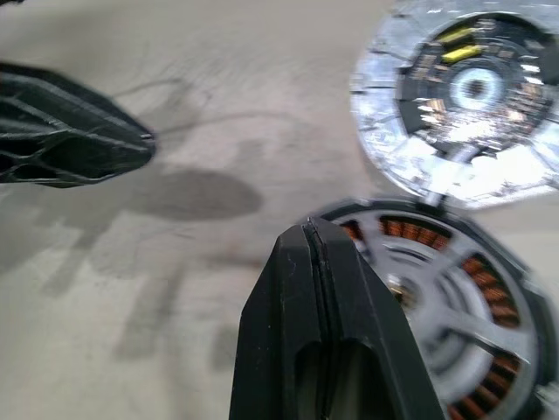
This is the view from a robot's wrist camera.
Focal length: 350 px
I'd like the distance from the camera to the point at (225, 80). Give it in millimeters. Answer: Looks like 268 millimeters.
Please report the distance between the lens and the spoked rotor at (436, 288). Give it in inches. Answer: About 4.7 inches.
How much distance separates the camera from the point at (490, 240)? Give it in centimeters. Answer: It's 12.6 centimeters away.
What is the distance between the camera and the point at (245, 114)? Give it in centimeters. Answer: 23.4 centimeters.
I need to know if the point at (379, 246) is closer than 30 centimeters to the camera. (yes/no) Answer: Yes
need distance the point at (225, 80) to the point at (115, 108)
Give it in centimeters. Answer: It comes to 17.7 centimeters.
